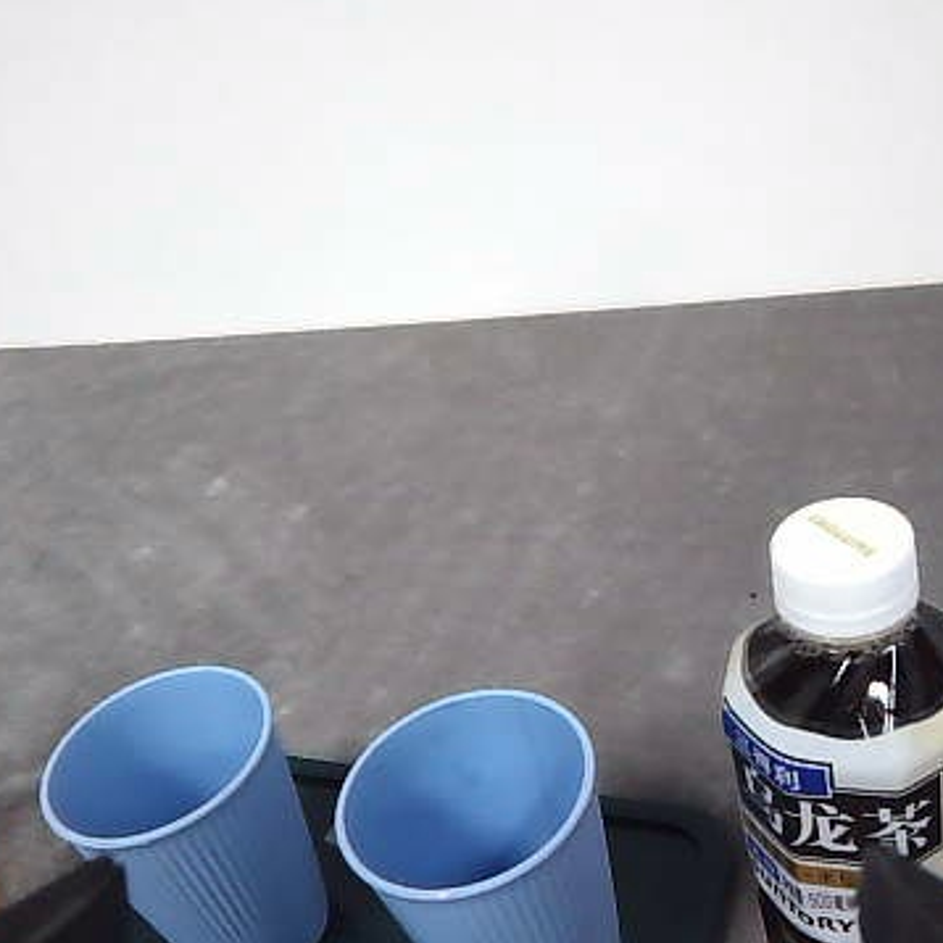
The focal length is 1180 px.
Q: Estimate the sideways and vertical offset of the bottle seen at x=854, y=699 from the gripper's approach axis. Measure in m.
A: The gripper should go 0.079 m right and 0.042 m down.
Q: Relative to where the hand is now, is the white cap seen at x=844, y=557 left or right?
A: Right for the white cap seen at x=844, y=557.
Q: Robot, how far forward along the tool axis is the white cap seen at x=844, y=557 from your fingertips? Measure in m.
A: Looks like 0.135 m.
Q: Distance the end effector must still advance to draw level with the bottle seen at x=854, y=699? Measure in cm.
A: 13.1 cm in the pointing direction.
